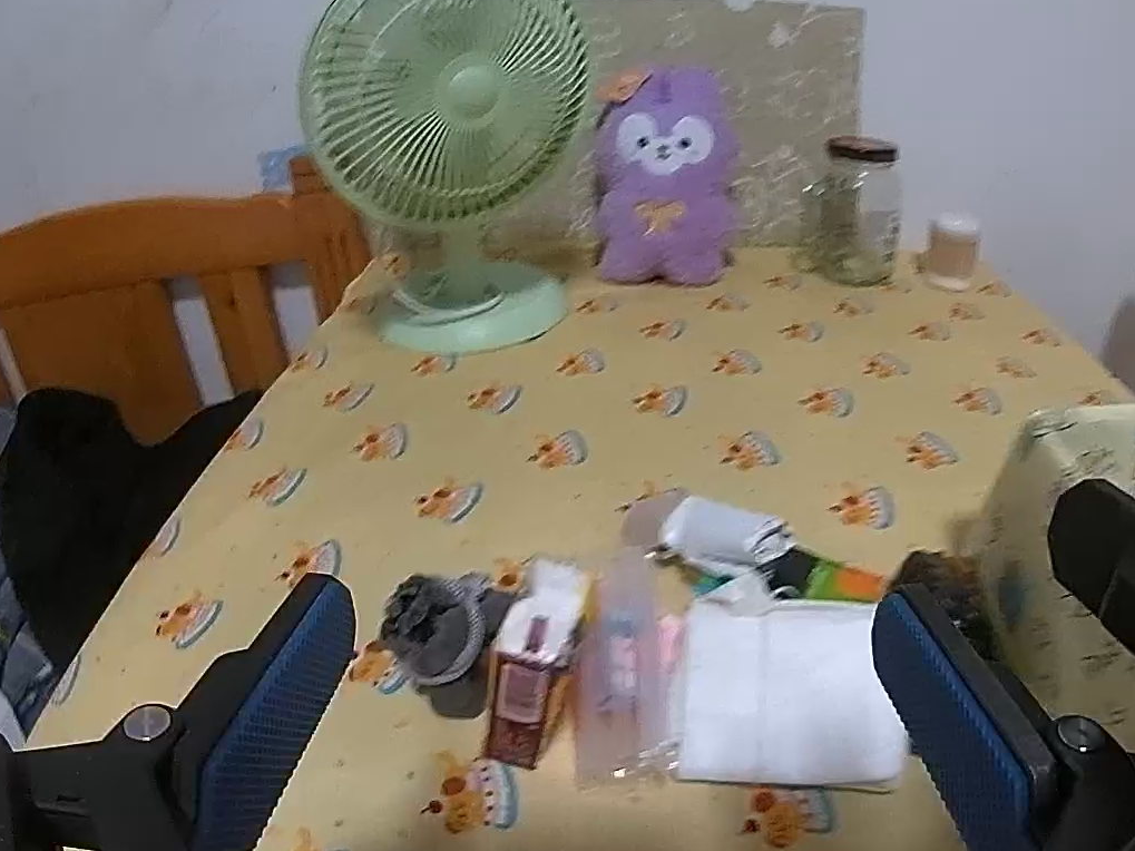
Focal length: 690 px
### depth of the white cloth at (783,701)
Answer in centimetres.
22.4 cm.

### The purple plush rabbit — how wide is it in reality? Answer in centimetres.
12.5 cm.

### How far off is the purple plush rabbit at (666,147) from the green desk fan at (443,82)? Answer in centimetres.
27.0 cm.

